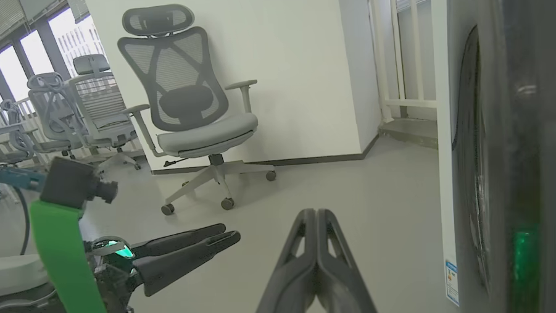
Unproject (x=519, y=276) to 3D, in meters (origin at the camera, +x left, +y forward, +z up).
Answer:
(-0.091, 0.100, -0.045)

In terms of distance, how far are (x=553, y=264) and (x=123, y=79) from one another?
2.75 m

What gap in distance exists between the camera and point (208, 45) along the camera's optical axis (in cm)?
214.4

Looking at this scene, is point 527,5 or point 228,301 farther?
point 228,301

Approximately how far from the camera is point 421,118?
199.8 cm

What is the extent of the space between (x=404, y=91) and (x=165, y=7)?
1.65m

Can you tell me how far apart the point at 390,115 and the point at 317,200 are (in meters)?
1.16

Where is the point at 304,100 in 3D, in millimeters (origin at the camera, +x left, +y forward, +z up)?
(-172, 1963, 353)

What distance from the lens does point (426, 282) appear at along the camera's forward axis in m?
0.74

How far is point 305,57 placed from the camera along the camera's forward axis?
6.193 ft

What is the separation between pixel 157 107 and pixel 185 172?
0.74m

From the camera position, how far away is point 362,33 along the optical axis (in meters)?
1.96

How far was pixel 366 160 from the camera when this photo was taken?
1797 mm

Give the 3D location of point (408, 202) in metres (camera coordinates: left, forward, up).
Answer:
(-0.530, 1.172, -0.182)

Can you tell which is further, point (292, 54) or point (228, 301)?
point (292, 54)

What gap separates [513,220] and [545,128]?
0.04 meters

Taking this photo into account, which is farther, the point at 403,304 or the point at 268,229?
the point at 268,229

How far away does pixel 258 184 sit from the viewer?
1901mm

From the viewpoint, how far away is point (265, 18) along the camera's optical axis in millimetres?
1927

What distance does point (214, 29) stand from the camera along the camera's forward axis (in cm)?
210.0

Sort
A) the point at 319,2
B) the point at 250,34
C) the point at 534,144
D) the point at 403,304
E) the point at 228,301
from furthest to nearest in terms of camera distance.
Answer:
the point at 250,34 → the point at 319,2 → the point at 228,301 → the point at 403,304 → the point at 534,144

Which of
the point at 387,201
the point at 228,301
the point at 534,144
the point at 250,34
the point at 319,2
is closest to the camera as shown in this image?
the point at 534,144

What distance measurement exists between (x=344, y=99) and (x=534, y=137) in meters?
1.81
